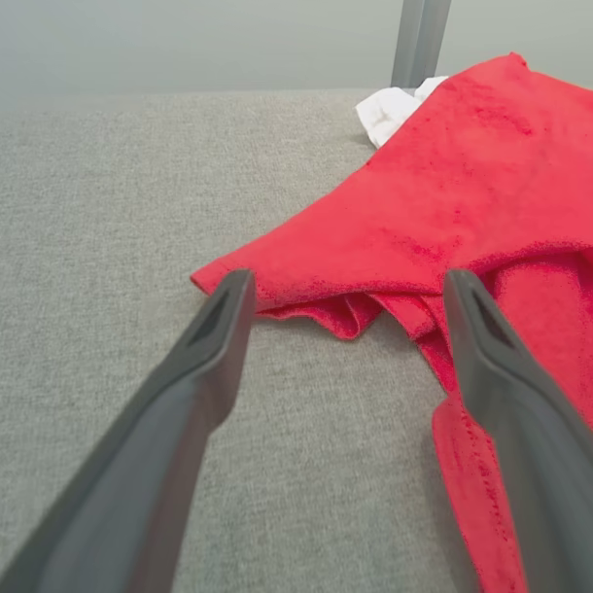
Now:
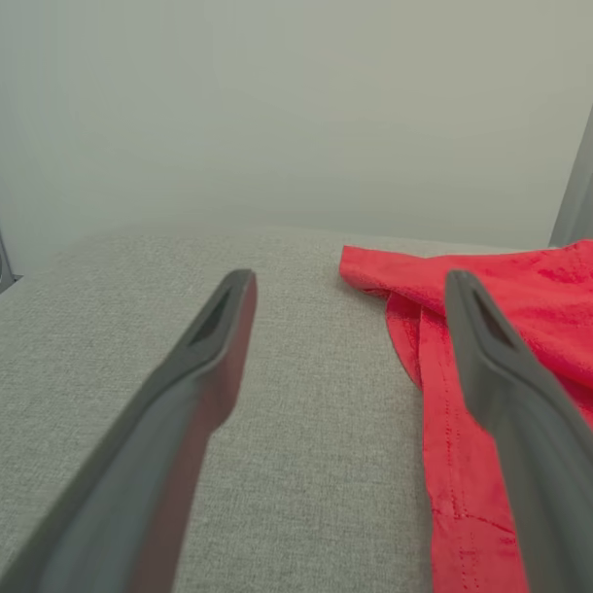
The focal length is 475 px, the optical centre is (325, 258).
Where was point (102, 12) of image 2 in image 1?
out of view
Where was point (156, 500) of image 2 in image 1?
on the gripper
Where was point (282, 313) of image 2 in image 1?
[46, 196]
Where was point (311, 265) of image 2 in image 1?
[90, 134]
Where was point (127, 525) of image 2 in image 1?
on the gripper
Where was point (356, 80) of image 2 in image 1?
out of view
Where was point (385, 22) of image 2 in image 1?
out of view
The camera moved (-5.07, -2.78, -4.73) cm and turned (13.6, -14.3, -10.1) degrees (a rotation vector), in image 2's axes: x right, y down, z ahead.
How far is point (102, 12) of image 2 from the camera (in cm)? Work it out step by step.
In image 1: out of view, so can't triangulate
Depth by eye ≈ 65.5 cm
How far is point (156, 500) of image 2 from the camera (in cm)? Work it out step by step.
In image 1: it moves with the camera, so can't triangulate
Depth by eye ≈ 6.3 cm
